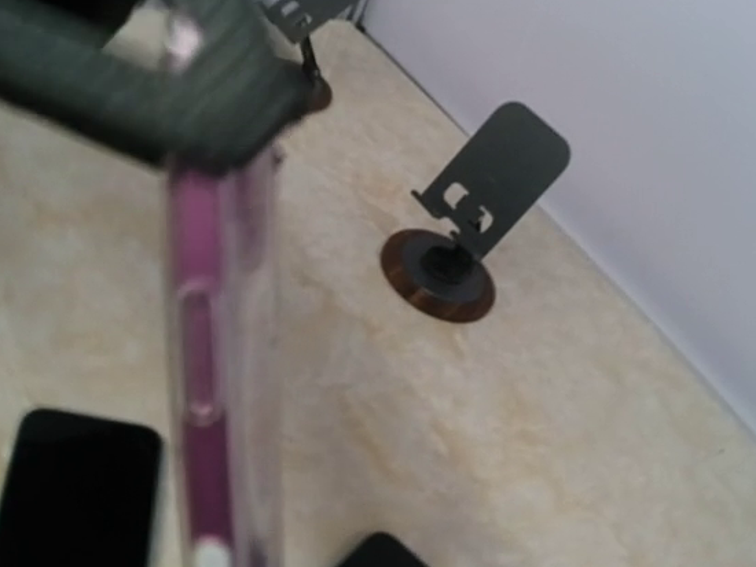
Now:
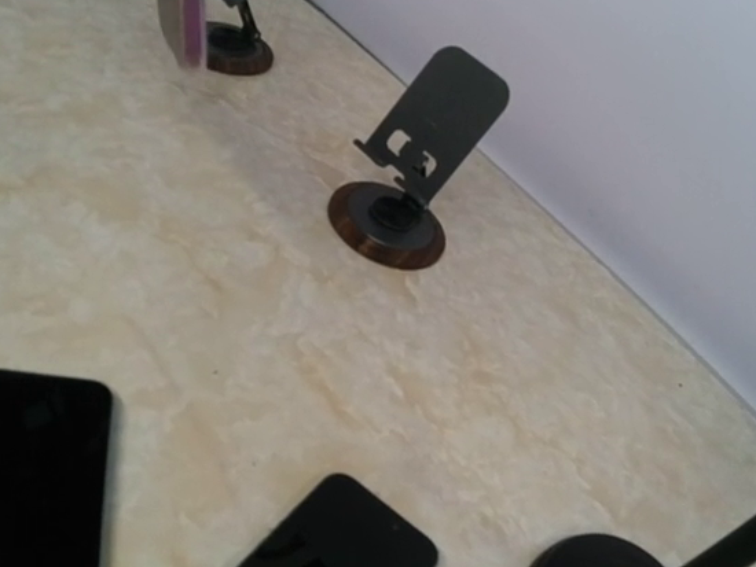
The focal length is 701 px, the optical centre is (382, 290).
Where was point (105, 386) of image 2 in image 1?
[153, 431]
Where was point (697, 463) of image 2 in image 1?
[734, 532]
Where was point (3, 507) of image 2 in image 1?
[49, 549]
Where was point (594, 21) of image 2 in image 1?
[654, 77]
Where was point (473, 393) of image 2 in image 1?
[516, 453]
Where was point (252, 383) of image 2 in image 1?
[299, 434]
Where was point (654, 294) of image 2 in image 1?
[700, 355]
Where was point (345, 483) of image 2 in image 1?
[387, 544]
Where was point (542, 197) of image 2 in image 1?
[592, 249]
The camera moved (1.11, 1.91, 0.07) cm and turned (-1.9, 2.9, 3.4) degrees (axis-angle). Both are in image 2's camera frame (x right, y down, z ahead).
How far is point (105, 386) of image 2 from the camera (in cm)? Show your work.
Match in image 1: (153, 431)
Lens distortion: too large to triangulate
Depth by eye ≈ 32.9 cm
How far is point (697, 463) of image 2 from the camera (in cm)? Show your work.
Match in image 1: (734, 532)
Lens distortion: too large to triangulate
Depth by eye ≈ 47.2 cm
